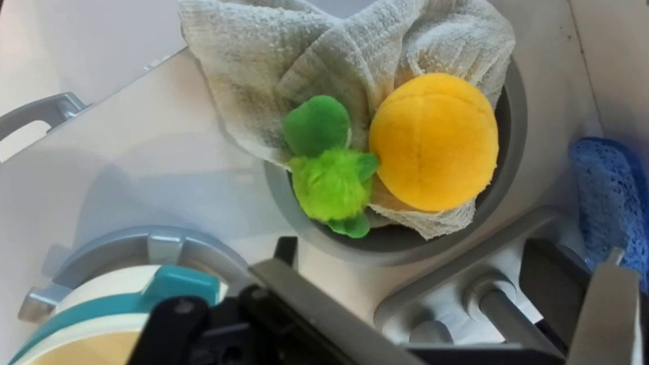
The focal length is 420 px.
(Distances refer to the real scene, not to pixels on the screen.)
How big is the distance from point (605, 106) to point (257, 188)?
0.720 feet

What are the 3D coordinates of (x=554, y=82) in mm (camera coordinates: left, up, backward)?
(-140, 61, -254)

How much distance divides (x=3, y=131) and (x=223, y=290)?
9.74 inches

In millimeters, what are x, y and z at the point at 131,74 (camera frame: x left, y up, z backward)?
(276, 154, -609)

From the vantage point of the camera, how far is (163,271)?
175 mm

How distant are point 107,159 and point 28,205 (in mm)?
49

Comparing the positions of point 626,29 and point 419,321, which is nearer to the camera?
point 626,29

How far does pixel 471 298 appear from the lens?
10.92 inches

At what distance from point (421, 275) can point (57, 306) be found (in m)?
0.215

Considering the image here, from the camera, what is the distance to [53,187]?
22.4cm

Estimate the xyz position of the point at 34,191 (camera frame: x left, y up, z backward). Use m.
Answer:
(0.152, -0.005, -0.223)

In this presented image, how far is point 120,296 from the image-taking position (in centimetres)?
18.3

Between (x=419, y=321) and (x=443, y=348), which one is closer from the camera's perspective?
(x=443, y=348)

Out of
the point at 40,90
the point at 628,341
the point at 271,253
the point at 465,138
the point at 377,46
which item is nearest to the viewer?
the point at 628,341

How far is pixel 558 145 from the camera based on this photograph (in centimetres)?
27.0

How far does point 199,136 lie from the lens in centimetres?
22.8

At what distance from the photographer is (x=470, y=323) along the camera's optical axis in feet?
0.945

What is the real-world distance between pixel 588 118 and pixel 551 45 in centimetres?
5.7

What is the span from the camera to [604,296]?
4.06 inches

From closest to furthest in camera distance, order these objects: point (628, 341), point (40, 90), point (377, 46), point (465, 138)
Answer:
point (628, 341) < point (465, 138) < point (377, 46) < point (40, 90)

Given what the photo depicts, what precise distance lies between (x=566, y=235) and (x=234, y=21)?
0.248 metres

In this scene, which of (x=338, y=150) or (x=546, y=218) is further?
(x=546, y=218)

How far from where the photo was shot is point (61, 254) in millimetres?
238
